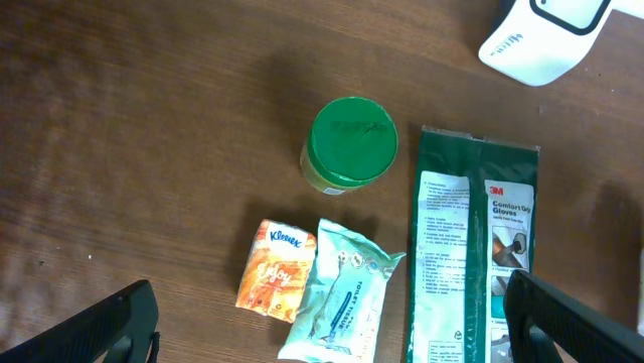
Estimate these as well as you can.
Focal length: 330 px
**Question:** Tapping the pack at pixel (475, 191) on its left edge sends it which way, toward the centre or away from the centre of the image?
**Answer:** Away from the centre

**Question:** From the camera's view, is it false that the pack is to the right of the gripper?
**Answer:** No

